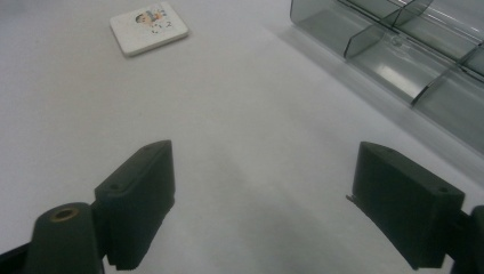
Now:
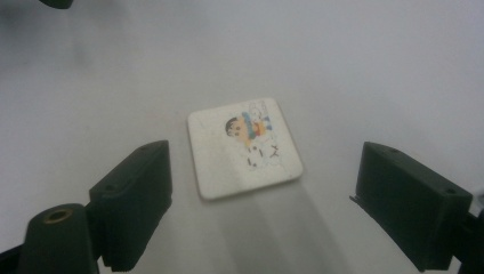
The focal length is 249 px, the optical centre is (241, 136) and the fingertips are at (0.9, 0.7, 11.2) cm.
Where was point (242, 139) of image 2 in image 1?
[147, 22]
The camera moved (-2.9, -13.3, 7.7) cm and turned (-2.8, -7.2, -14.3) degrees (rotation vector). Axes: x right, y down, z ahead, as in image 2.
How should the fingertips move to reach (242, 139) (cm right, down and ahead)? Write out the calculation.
Match in image 1: (147, 22)
Lens distortion: small
Corrected for the turn = (147, 22) rotated by (2.8, 7.2, 14.3) degrees = (211, -5)
Parallax in y = -5 - 139 = -144 px
Pixels from centre = -5 - 136 = -141 px
Depth = (focal length · move down - pixels from centre · move ahead) / parallax = (249 · (-13.3) - (-141) · 7.7) / (-144) = (-3311.7 - (-1085.7)) / (-144) = -2226 / (-144) = 15.5 cm
Right of the camera = (x - centre x) · depth / focal length = (242 - 241) · 15.5 / 249 = 0.1 cm
Down from the camera = (y - centre y) · depth / focal length = (139 - 136) · 15.5 / 249 = 0.2 cm
Offset = (right, down, depth) - fingertips = (0.1, 0.2, 15.5) - (0.9, 0.7, 11.2) = (-0.8, -0.5, 4.3) cm
Between the fingers? no
